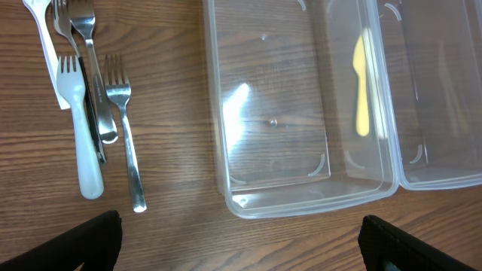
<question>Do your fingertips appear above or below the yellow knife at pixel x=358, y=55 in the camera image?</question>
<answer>below</answer>
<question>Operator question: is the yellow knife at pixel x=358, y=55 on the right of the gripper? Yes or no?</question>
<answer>yes</answer>
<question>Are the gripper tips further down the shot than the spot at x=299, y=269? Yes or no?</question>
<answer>no</answer>
